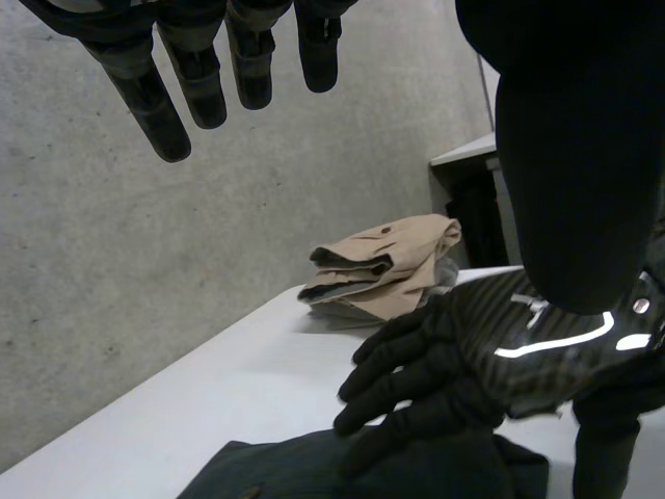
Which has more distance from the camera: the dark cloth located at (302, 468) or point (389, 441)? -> The dark cloth located at (302, 468)
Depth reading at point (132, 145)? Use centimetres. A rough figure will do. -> 72 centimeters
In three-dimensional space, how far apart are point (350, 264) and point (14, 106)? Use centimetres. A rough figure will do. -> 54 centimeters
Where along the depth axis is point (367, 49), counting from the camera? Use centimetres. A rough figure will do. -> 141 centimeters
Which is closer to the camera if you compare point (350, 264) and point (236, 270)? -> Point (350, 264)
